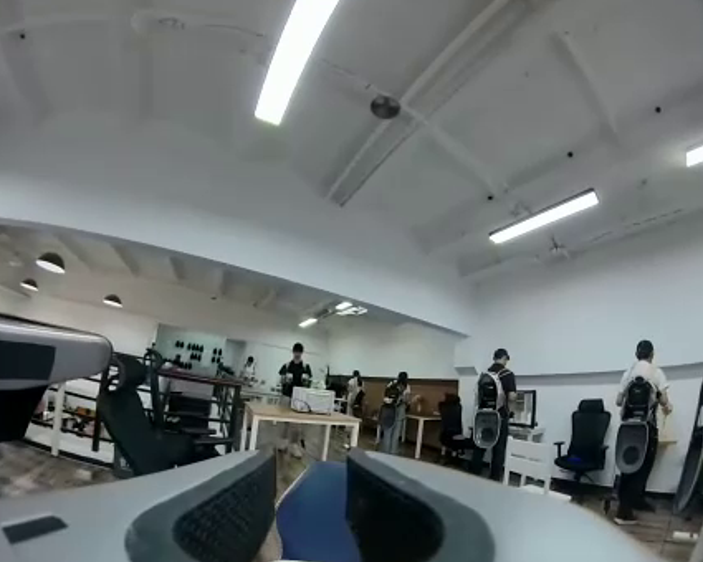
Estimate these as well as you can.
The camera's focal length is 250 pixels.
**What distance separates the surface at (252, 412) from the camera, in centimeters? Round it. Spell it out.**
One hundred ninety-eight centimetres.

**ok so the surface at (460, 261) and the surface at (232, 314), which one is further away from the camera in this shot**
The surface at (232, 314).

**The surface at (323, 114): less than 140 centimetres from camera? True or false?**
False.

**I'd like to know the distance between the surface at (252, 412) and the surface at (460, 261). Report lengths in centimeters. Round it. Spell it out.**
Three hundred seventy-six centimetres.

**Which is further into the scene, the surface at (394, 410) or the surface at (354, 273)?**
The surface at (394, 410).

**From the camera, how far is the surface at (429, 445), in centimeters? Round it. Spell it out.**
Three hundred ninety-nine centimetres.

